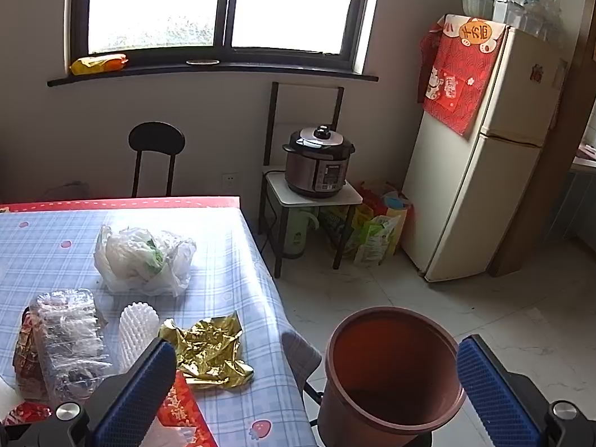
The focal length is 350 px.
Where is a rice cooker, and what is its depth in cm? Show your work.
Pixel: (319, 161)
Endpoints: (305, 196), (325, 125)
Apparent size = √((325 − 305)² + (196 − 125)²) = 74 px
True size ≈ 32.0 cm
Distance from the camera = focal length × true size ÷ apparent size = 350 × 32.0 ÷ 74 = 151.4 cm
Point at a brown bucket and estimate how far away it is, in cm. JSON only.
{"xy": [388, 374], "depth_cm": 70.5}
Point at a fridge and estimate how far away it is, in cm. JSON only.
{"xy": [484, 146], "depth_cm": 134.3}
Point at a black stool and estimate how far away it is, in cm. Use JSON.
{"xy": [158, 146], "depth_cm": 116.6}
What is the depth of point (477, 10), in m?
1.240
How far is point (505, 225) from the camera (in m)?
1.743
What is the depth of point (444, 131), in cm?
156.1
